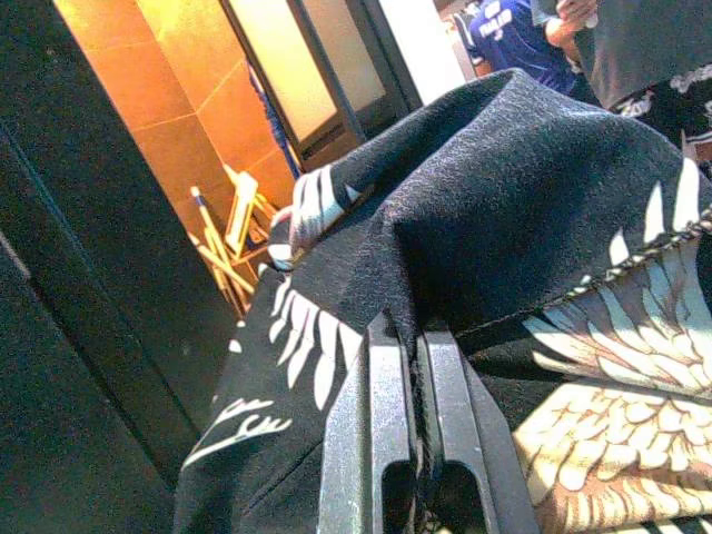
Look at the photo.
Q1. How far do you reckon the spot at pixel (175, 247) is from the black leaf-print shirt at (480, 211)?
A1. 378 mm

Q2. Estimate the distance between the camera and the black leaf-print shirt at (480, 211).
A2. 99 mm

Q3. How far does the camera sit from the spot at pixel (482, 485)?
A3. 67 mm

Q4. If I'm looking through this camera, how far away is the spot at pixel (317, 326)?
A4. 136 mm

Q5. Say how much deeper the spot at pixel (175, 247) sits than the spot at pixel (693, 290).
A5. 324 mm

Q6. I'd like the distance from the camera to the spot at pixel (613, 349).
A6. 95 mm

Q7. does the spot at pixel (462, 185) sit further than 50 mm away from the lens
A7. yes

